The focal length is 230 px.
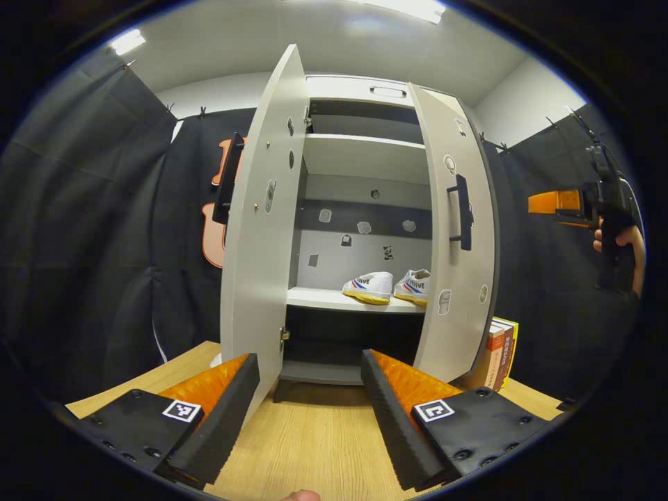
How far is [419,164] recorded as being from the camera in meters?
0.601

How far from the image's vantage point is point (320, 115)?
576 mm

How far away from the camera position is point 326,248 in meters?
0.751

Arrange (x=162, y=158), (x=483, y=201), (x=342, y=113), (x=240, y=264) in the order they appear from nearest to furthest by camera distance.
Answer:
(x=240, y=264) < (x=483, y=201) < (x=342, y=113) < (x=162, y=158)

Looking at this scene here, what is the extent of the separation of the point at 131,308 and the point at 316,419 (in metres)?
0.836

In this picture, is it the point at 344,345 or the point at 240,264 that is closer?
the point at 240,264

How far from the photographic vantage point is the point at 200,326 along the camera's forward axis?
88.3 centimetres

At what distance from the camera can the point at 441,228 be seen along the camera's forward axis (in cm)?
31.2

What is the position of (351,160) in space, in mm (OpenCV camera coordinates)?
(57, -309, 624)

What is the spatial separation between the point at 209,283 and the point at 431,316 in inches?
36.02

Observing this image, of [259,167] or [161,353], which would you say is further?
[161,353]

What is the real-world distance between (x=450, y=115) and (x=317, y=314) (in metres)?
0.807

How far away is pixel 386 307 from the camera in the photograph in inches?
17.96

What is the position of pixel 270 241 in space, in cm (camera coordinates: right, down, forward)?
(-9.0, -1.4, 30.7)

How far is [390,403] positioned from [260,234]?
247mm

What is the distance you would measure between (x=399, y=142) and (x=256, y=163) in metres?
0.436

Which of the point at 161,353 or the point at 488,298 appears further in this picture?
the point at 161,353

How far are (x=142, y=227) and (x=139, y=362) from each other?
690mm

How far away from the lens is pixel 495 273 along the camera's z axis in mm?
415

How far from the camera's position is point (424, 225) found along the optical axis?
756 mm

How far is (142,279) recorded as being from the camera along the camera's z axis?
0.687 m

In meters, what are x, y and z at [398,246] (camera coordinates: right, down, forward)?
(0.225, -0.016, 0.754)

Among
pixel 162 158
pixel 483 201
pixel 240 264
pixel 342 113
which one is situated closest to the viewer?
pixel 240 264
